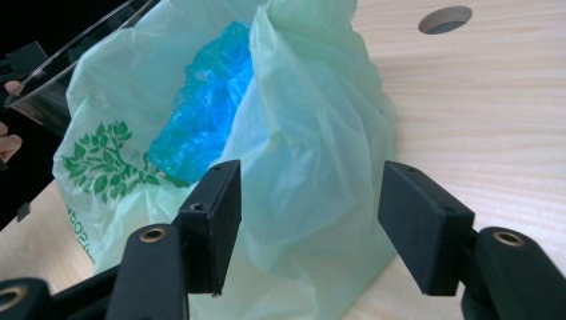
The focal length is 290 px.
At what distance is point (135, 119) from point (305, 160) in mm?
135

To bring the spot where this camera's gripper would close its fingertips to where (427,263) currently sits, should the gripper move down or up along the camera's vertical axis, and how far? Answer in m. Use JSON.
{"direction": "down", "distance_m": 0.020}

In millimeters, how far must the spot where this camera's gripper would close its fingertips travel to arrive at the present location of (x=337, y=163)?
24

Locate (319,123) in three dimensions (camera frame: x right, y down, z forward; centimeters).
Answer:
(1.6, -1.6, 12.5)

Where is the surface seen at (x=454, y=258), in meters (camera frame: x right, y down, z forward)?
(0.043, 0.024, 0.072)

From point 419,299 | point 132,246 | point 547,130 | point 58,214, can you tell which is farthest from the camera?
point 58,214

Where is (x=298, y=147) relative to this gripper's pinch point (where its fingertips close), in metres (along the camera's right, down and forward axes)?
(-0.002, -0.012, 0.012)

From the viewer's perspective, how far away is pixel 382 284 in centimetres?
17.4

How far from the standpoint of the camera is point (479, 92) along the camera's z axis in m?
0.226

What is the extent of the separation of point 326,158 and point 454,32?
0.249 metres

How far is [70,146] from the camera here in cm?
16.8

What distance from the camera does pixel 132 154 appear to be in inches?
7.77

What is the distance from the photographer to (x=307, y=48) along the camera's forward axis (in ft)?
0.474

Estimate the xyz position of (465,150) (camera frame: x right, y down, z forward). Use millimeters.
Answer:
(128, -7, 202)

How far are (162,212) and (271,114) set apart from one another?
0.259 feet

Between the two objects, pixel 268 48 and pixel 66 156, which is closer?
pixel 268 48

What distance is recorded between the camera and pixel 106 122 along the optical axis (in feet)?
0.596

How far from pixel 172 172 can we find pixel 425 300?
0.553ft

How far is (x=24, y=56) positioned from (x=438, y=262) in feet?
1.418

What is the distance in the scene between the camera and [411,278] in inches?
6.64

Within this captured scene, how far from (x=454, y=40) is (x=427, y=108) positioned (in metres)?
0.092

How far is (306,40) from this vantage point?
5.71 inches

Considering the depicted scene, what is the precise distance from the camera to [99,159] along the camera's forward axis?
177mm

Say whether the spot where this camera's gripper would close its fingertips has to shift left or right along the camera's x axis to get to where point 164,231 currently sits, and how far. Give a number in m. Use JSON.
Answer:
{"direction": "left", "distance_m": 0.036}

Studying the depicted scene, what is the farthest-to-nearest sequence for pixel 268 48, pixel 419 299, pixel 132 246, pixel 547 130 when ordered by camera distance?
1. pixel 547 130
2. pixel 419 299
3. pixel 268 48
4. pixel 132 246

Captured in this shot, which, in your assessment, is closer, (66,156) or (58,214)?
(66,156)

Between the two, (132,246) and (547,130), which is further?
(547,130)
